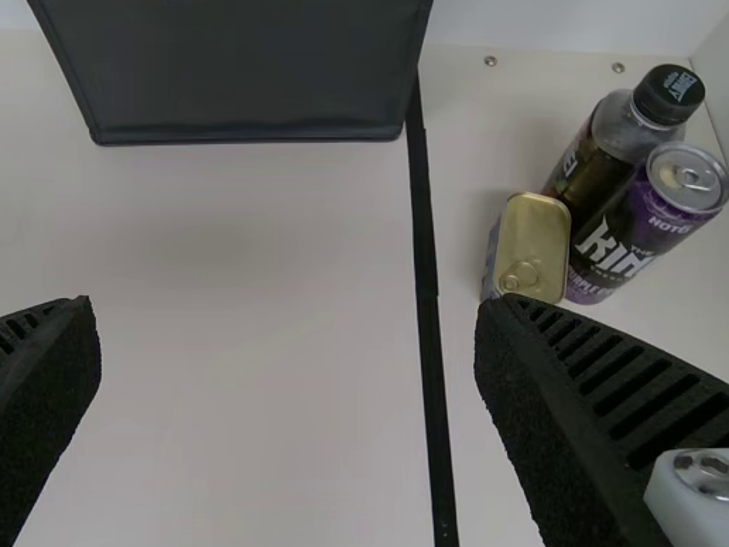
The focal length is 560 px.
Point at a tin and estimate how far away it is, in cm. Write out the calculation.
Pixel: (530, 250)
Endpoints: (488, 245), (569, 251)
Size in the image = sqrt((569 - 488)^2 + (251 - 245)^2) = 81 px
Physical size ≈ 6.3 cm
Depth = focal length * physical size / size in the image = 560 * 6.3 / 81 = 43.6 cm
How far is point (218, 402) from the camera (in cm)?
42.7
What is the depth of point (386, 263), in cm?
48.4
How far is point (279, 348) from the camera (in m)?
0.45
